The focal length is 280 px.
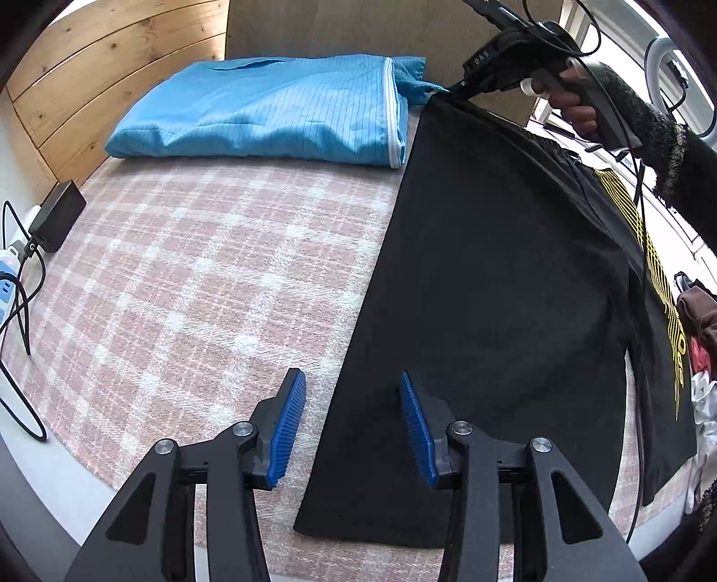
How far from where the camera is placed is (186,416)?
0.116m

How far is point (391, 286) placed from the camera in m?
0.154

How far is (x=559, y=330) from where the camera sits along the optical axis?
0.150m

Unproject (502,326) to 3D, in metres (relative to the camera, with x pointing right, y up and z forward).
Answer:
(0.088, -0.013, 0.148)

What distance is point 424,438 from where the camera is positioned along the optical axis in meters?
0.076

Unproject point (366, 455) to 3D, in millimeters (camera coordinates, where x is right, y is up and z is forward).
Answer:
(5, -68, 111)

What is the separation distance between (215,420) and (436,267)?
151 millimetres

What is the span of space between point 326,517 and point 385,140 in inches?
9.65

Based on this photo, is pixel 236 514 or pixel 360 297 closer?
pixel 236 514

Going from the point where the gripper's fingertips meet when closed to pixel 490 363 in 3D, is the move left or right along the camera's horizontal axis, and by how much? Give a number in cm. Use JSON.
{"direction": "right", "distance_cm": 7.5}

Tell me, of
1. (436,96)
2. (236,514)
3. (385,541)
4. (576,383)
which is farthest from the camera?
(436,96)

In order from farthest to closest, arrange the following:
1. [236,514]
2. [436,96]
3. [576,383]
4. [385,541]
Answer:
[436,96], [576,383], [385,541], [236,514]

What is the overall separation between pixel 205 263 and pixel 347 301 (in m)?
0.095

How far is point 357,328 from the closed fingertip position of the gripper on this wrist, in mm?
25

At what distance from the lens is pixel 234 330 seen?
14.0 cm

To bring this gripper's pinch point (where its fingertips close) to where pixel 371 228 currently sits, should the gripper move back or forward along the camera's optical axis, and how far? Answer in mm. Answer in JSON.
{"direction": "forward", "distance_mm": 49}

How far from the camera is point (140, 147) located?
185 mm

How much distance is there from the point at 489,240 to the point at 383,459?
0.158m

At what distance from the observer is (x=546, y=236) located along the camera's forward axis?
0.623 ft

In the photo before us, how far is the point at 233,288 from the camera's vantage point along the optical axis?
0.152 meters

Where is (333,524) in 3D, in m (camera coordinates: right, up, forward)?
(-0.009, -0.098, 0.094)

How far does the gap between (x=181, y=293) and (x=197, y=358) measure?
4.6 centimetres

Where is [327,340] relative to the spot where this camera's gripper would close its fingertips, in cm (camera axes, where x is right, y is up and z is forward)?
(-1.3, 1.6, 1.1)

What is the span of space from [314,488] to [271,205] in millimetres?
178

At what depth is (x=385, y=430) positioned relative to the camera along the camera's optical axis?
0.117 metres

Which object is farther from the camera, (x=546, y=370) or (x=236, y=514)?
(x=546, y=370)

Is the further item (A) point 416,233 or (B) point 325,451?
(A) point 416,233
